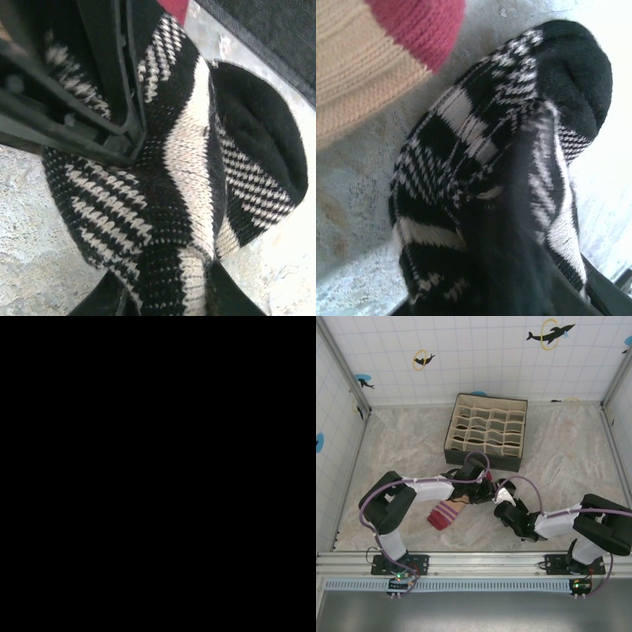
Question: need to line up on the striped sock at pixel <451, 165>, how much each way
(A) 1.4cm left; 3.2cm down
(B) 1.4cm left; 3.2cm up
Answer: B

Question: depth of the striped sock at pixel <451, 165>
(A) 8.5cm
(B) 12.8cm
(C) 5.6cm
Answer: A

